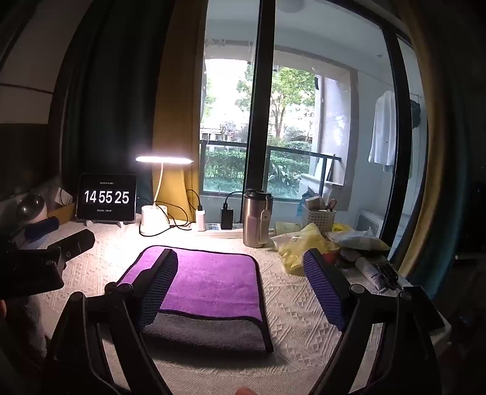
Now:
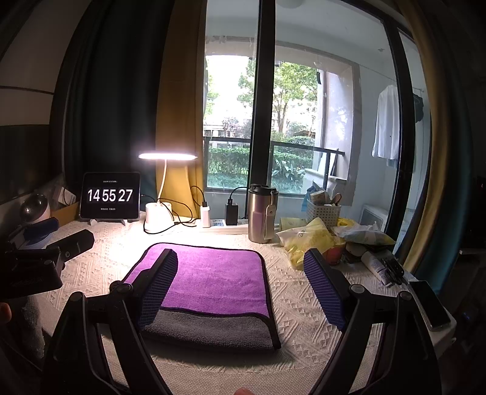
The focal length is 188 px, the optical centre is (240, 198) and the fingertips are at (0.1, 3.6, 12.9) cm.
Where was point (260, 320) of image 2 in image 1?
[252, 324]
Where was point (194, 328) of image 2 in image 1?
[187, 330]
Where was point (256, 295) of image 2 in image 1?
[249, 298]
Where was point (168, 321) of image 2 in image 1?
[162, 322]
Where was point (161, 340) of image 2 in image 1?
[154, 341]
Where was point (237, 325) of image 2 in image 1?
[230, 328]
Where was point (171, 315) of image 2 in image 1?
[164, 317]
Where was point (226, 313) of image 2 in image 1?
[219, 316]
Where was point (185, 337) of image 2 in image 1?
[178, 338]
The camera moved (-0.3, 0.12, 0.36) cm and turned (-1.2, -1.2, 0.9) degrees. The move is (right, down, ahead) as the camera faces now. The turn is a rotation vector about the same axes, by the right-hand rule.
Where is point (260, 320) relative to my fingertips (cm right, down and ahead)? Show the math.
In image 1: (252, 324)
Lens distortion: too large to triangulate
Estimated depth ~ 25.0 cm
Right of the camera ~ 3.1 cm
Down from the camera ~ 19.3 cm
Offset = (right, down, depth) - fingertips = (3.1, 19.3, 25.0) - (0.1, 3.6, 12.9) = (3.0, 15.7, 12.1) cm
If I closed now, would that point be between the fingertips? no
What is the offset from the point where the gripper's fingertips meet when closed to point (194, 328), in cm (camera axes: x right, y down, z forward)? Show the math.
In image 1: (187, 330)
Lens distortion: too large to triangulate
Estimated depth ~ 22.3 cm
Right of the camera ~ -6.9 cm
Down from the camera ~ 19.1 cm
Offset = (right, down, depth) - fingertips = (-6.9, 19.1, 22.3) - (0.1, 3.6, 12.9) = (-7.0, 15.5, 9.4) cm
If I closed now, would that point be between the fingertips? no
